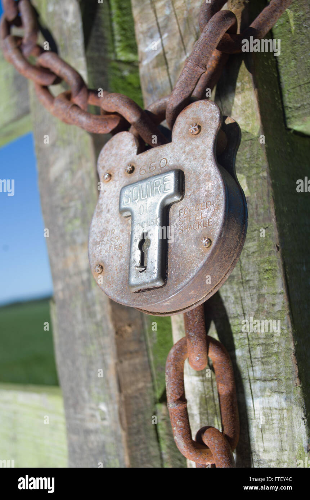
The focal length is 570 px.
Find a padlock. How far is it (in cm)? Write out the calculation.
Location: (168, 215)
Edges: (138, 308), (206, 100)
Apparent span = √((206 − 138)² + (308 − 100)²) = 219 px
Physical span ≈ 8.2 cm
Distance from the camera = focal length × physical span ÷ apparent span = 570 × 8.2 ÷ 219 = 21.3 cm
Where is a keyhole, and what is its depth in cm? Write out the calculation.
Location: (143, 252)
Edges: (140, 272), (145, 232)
Apparent span = √((145 − 140)² + (272 − 232)²) = 40 px
Physical span ≈ 1.5 cm
Distance from the camera = focal length × physical span ÷ apparent span = 570 × 1.5 ÷ 40 = 21.4 cm
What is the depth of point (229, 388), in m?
0.228
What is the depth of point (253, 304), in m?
0.231
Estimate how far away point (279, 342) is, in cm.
22.3
